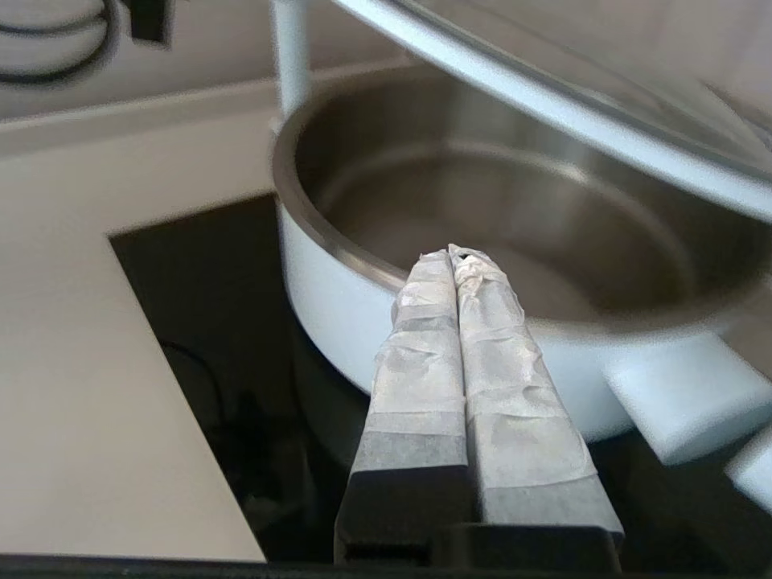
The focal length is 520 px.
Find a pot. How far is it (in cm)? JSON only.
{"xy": [418, 167], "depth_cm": 45.8}
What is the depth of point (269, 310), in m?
0.36
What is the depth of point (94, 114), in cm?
51.4
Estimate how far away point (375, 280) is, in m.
0.24
